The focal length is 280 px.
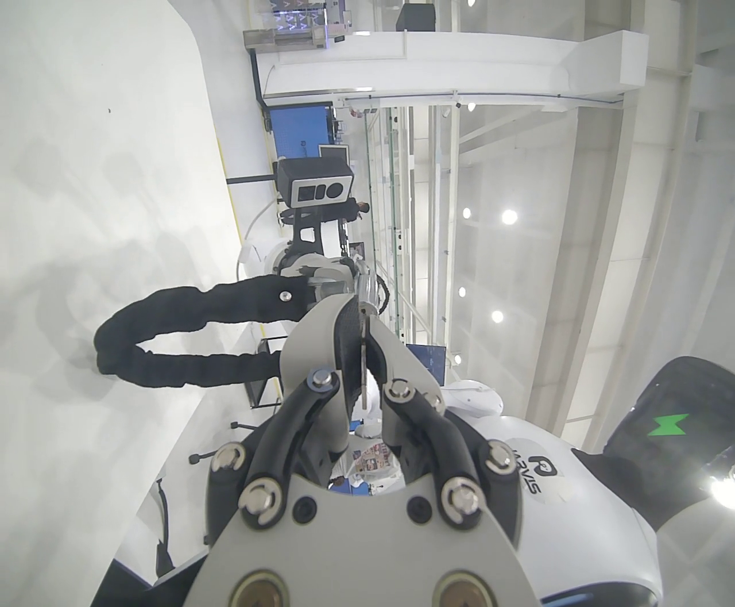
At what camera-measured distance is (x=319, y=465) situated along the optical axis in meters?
0.089

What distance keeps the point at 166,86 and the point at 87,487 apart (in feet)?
1.726

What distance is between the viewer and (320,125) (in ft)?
12.536

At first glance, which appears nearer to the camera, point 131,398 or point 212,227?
point 131,398

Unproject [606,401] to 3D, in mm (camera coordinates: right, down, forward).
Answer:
(3854, 1341, 4141)

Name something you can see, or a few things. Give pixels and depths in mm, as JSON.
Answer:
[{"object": "flat metal key", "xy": [363, 356], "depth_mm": 116}]

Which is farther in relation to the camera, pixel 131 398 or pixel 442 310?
pixel 442 310

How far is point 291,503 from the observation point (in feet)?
0.202

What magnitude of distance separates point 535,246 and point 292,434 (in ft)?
17.736

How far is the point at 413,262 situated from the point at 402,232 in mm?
737

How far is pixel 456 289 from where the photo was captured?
6089 mm

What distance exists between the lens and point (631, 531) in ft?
0.977

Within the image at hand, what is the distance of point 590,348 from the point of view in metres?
3.984

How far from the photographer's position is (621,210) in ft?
11.192

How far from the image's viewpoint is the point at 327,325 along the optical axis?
0.354ft

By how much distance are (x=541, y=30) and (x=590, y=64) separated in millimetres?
858

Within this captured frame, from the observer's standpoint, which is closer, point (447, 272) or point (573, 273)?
point (573, 273)

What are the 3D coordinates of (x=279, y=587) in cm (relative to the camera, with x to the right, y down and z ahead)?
(-1.6, 5.0, 4.8)
